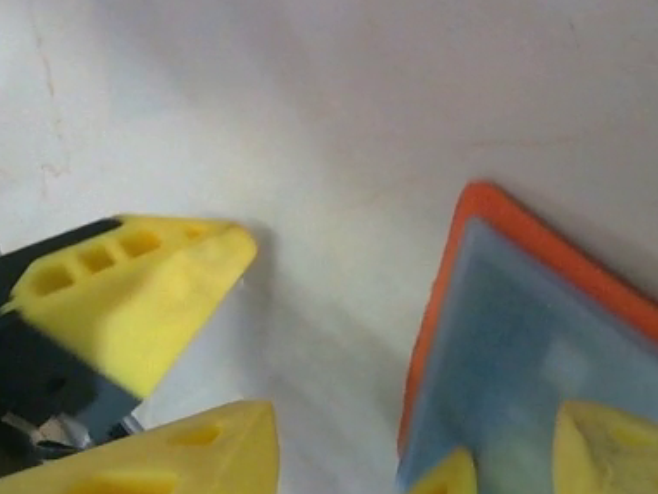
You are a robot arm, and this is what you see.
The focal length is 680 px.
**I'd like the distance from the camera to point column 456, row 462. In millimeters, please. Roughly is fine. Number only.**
148

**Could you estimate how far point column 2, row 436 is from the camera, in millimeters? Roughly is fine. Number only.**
178

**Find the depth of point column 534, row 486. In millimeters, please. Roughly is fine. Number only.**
142

